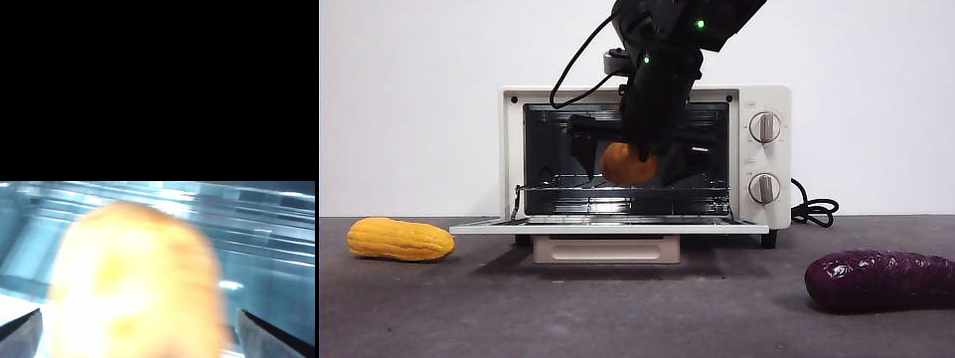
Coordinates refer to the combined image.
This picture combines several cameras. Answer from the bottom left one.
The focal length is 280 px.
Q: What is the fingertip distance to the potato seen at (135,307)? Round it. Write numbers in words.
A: two inches
